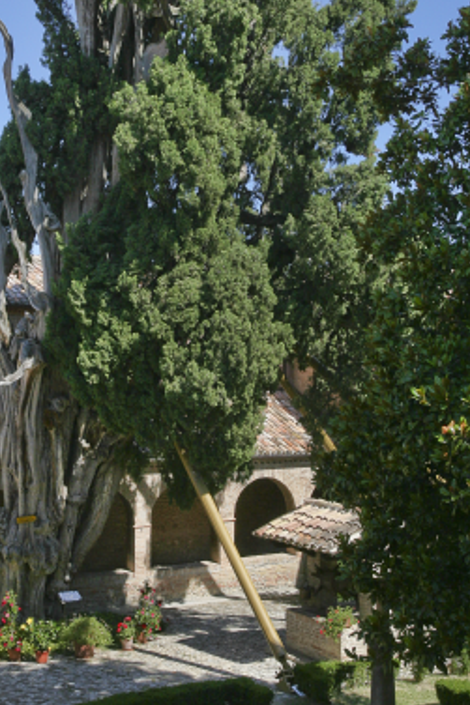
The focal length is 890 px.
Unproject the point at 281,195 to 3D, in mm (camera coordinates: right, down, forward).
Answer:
(849, -2857, 15955)

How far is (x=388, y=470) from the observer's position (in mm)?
7767

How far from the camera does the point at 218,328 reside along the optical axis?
49.3 feet

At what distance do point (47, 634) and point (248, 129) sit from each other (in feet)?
34.0

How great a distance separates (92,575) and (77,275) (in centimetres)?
857

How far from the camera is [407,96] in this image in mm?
9255

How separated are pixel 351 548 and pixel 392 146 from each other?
390 cm

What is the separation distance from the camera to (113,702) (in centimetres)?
1334

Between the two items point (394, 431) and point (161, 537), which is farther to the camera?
point (161, 537)

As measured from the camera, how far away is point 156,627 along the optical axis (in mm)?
18840

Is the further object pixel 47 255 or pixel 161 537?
pixel 161 537

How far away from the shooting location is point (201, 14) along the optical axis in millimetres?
14875

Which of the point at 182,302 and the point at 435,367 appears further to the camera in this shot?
the point at 182,302

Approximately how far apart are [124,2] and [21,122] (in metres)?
3.07

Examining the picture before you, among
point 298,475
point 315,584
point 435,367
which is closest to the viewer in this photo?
point 435,367

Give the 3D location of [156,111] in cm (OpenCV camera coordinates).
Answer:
(-132, -407, 1459)

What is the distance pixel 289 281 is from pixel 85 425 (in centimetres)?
542

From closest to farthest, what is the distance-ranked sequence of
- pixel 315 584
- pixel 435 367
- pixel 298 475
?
1. pixel 435 367
2. pixel 315 584
3. pixel 298 475

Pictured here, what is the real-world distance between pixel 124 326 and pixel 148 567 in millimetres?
8703

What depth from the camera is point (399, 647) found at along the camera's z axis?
7.83 m

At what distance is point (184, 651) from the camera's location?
17997mm

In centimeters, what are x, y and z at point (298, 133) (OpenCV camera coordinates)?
(115, -395, 1578)

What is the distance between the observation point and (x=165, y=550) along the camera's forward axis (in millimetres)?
24451
